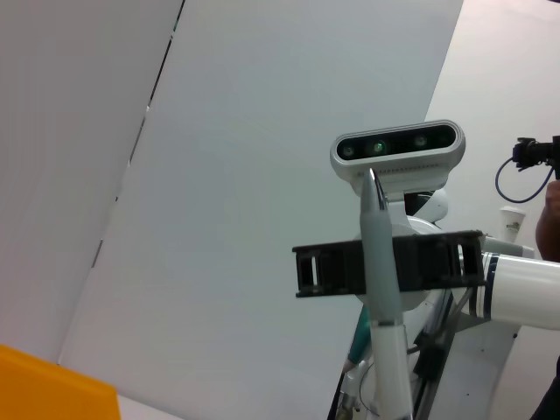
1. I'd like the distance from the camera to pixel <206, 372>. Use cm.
around 78.4 centimeters
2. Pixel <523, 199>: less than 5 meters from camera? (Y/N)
Y
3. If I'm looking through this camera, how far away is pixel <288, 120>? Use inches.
around 31.1 inches
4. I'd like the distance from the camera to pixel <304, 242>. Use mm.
around 782 millimeters
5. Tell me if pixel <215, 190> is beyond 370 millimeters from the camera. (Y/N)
Y
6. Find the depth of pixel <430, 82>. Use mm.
around 769 millimeters
